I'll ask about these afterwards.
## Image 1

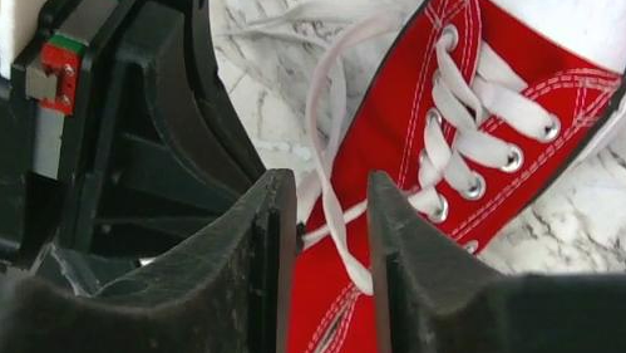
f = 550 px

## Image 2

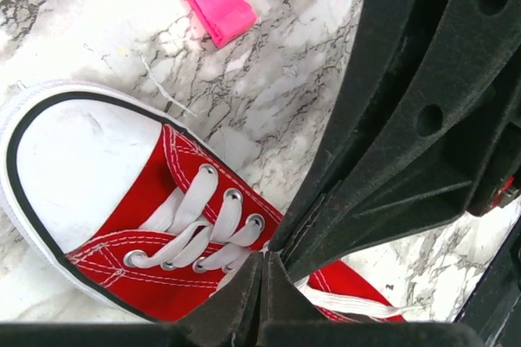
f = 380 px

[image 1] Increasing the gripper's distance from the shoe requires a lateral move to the left.
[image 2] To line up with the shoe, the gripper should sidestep left.
